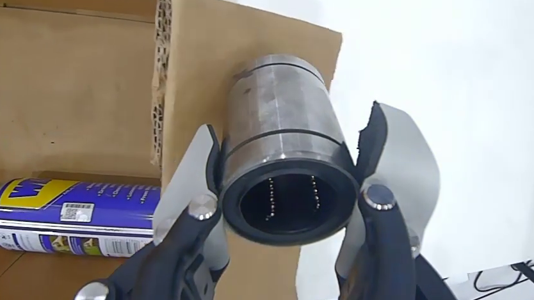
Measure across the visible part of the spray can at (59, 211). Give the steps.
Physical span ~ 6.2 cm
Edge pixels: (57, 251), (61, 179)
Span in pixels = sqrt((61 - 57)**2 + (251 - 179)**2) = 72 px
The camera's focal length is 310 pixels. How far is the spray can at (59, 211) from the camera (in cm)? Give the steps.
Depth = focal length * physical span / span in pixels = 310 * 6.2 / 72 = 26.7 cm
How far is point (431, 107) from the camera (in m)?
0.321
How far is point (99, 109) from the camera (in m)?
0.292
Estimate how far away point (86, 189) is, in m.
0.273
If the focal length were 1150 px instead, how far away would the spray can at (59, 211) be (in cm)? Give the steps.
Depth = focal length * physical span / span in pixels = 1150 * 6.2 / 72 = 99.0 cm
